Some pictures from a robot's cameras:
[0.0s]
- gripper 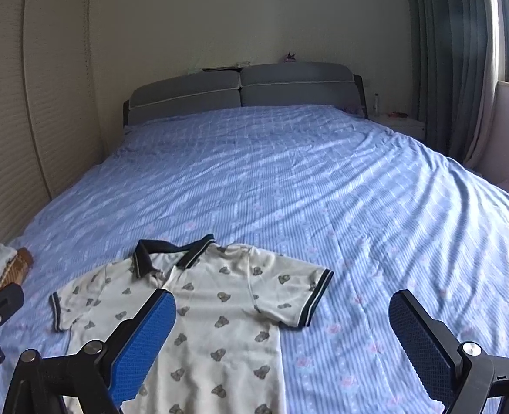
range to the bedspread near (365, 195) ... 0.7 m
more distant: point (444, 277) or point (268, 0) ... point (268, 0)
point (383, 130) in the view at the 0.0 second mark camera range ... 1.3 m
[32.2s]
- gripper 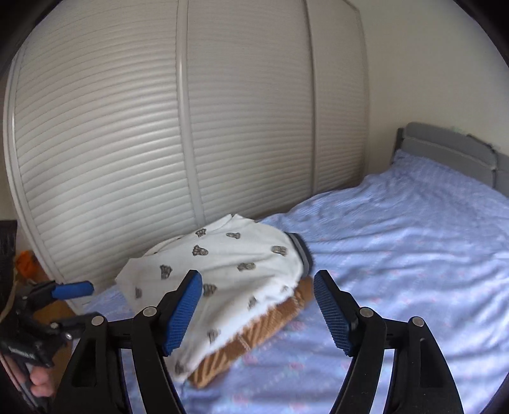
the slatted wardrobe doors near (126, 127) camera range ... 0.6 m
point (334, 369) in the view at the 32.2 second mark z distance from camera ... 0.2 m
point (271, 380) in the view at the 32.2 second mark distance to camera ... 0.2 m
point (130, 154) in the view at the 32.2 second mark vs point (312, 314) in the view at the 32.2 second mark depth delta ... 0.4 m
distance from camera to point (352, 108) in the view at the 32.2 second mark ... 1.4 m
